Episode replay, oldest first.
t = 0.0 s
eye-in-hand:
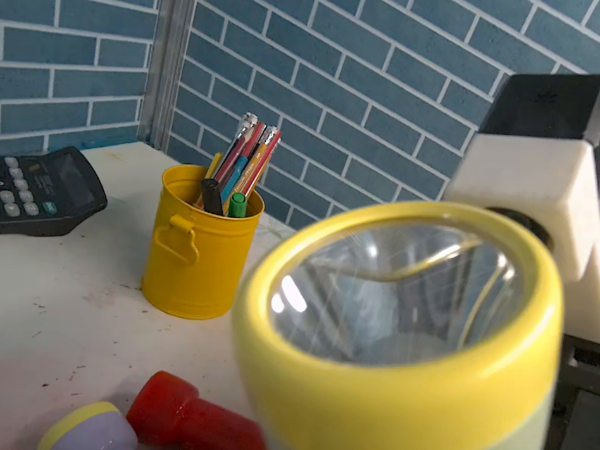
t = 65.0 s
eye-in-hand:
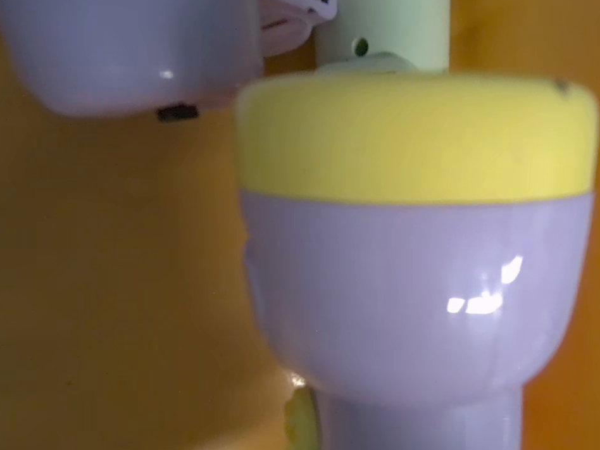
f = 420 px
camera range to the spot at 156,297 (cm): 12.4
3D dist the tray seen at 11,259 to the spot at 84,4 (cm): 7.2
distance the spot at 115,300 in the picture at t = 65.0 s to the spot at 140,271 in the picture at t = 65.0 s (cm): 0.9
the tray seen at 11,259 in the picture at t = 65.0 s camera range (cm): 11.6
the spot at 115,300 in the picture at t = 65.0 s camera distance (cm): 12.2
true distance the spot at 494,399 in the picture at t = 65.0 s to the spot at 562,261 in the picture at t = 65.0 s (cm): 2.0
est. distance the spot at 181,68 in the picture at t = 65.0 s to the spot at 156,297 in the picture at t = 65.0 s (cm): 7.1
